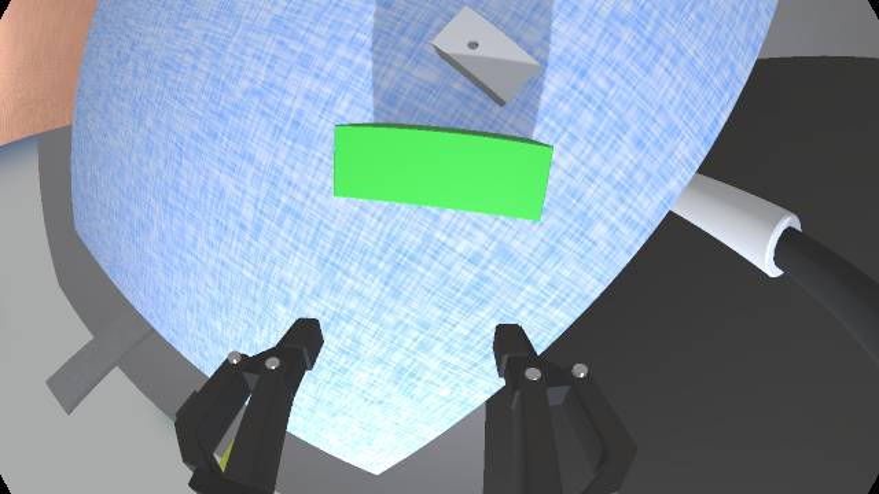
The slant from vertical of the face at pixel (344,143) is 90 degrees.
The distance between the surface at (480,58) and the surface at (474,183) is 88 mm.
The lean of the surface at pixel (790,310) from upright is 0 degrees.
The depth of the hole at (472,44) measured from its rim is 14 mm.
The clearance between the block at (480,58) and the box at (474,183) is 23 mm.
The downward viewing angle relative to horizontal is 66 degrees.
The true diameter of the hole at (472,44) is 7 mm.
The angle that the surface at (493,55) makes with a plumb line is 90 degrees.
